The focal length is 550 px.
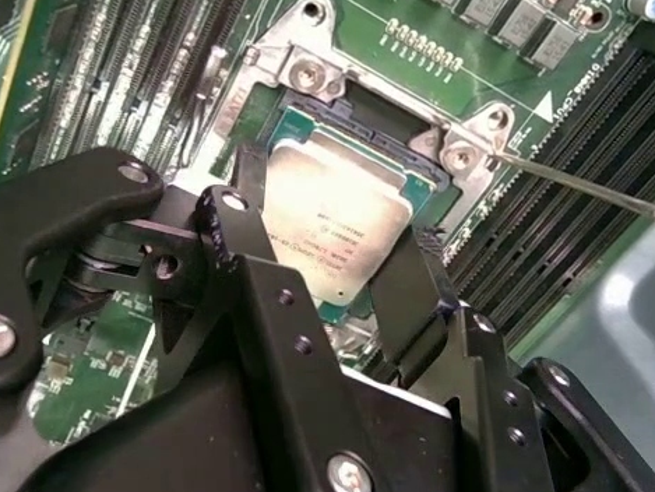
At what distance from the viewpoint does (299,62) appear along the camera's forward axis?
0.430 ft

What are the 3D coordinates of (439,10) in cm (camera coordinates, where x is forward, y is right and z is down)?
(13.3, 2.7, -5.6)

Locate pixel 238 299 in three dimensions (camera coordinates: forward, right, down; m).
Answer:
(0.086, -0.014, 0.008)

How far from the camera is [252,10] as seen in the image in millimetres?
129

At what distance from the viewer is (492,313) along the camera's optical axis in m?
0.18

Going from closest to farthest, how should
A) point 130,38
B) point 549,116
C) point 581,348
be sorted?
point 130,38 < point 549,116 < point 581,348

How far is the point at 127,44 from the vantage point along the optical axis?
129mm

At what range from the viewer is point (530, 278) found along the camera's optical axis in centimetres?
17.5

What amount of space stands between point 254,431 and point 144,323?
0.380 ft

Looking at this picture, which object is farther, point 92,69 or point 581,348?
point 581,348

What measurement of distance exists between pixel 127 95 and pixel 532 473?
119 mm

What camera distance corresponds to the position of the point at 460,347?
0.11m

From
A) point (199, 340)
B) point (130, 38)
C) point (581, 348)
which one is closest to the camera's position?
point (199, 340)

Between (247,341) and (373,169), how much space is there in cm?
7.7

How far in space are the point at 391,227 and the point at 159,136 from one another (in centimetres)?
6.6

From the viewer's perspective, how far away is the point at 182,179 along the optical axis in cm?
14.3

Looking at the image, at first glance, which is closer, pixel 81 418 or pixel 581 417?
pixel 581 417

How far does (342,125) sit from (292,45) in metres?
0.02

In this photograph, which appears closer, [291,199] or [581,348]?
[291,199]

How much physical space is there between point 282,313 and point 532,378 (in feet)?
0.20

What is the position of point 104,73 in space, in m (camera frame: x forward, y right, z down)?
(0.131, -0.055, -0.042)

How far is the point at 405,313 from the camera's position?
137mm

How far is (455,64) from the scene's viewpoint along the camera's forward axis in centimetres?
14.0
